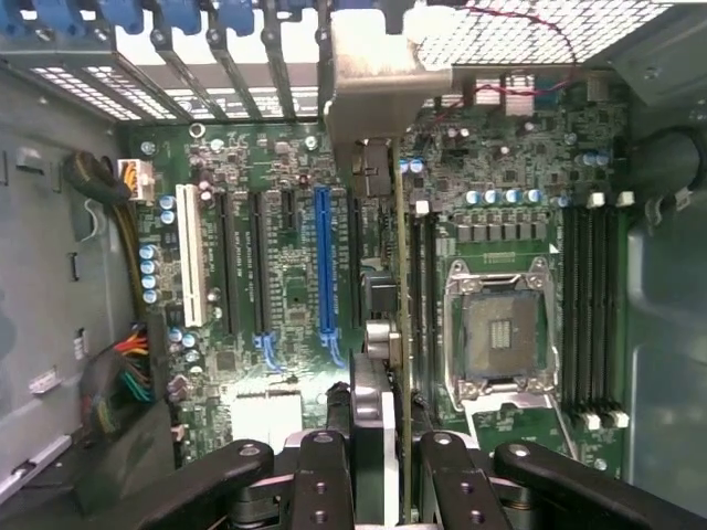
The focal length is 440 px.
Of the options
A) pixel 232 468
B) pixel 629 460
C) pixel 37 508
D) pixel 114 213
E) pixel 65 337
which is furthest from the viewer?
pixel 629 460

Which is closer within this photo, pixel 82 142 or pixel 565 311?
pixel 82 142

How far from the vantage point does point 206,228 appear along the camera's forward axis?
0.893ft

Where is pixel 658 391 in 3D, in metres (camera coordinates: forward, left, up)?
(0.274, -0.195, -0.077)

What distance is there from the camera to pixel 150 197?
0.263m

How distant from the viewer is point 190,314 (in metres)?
0.263

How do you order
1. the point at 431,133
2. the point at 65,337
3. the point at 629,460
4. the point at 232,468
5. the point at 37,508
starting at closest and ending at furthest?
the point at 232,468, the point at 37,508, the point at 65,337, the point at 431,133, the point at 629,460

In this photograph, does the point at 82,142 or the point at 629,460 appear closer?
the point at 82,142

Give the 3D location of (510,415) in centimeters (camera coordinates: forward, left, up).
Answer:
(29.7, -10.9, -10.0)

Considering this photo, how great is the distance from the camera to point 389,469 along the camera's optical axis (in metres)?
0.112

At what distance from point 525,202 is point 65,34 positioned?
0.257 meters

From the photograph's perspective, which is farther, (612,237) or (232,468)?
(612,237)

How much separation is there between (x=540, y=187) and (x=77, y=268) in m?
0.277

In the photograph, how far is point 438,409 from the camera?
29.2cm

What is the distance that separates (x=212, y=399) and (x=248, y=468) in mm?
207

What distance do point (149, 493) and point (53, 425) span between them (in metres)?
0.145

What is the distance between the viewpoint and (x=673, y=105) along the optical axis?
23.3 centimetres

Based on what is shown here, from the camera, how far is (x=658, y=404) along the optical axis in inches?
10.80

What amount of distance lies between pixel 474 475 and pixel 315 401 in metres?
0.210

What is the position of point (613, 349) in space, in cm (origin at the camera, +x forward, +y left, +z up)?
(29.7, -18.0, -5.5)

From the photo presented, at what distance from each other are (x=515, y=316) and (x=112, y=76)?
0.863ft

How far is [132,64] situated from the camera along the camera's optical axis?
17.6 cm

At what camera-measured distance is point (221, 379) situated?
28.1cm
